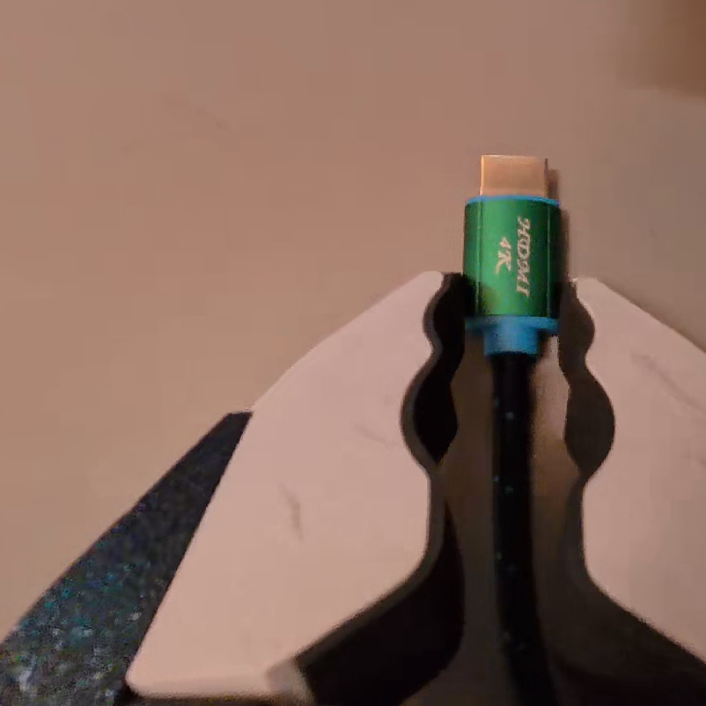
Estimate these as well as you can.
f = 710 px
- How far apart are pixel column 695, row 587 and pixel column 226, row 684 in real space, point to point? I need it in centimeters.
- 4.5 centimeters
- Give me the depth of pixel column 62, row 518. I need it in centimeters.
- 16.4 centimeters
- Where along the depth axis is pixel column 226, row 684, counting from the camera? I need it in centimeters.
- 6.7 centimeters
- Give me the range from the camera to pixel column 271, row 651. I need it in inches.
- 2.7 inches
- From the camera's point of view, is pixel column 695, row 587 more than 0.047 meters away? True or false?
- true
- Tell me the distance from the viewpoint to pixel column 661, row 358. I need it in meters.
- 0.096 meters
